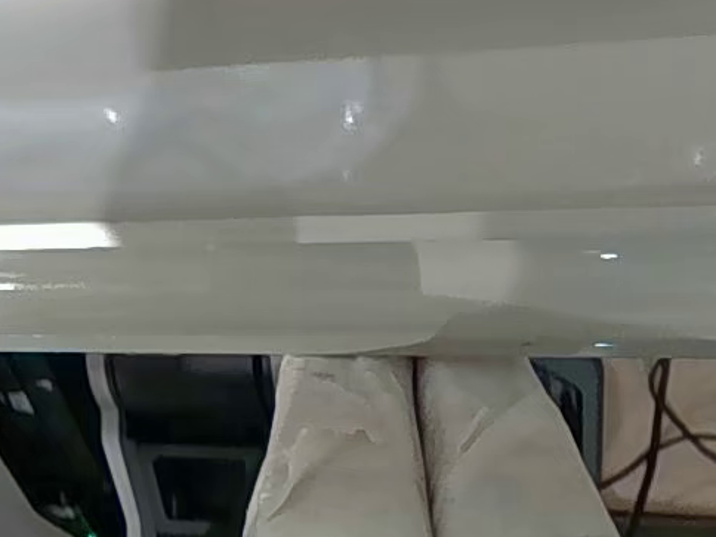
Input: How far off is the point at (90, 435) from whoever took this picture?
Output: Estimated at 74.6cm.
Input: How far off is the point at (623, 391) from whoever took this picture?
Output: Estimated at 91.8cm.
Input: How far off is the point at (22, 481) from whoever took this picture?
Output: Estimated at 76.2cm.
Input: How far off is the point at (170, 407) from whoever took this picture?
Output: Estimated at 72.0cm.
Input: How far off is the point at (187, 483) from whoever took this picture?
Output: Estimated at 75.0cm.
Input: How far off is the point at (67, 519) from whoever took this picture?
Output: Estimated at 79.3cm.
